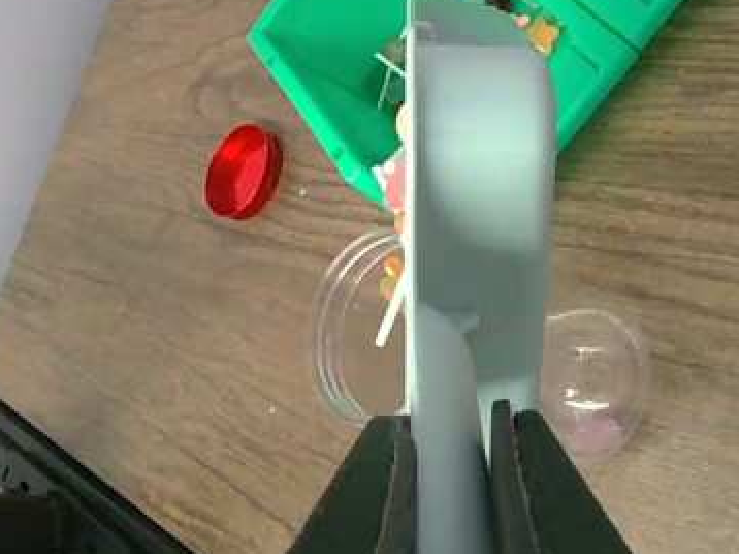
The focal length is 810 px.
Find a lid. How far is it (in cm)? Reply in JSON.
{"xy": [244, 168], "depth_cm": 54.5}
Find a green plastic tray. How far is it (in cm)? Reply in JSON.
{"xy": [341, 7], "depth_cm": 46.0}
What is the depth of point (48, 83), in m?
0.796
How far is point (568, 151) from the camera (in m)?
0.382
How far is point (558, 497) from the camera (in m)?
0.070
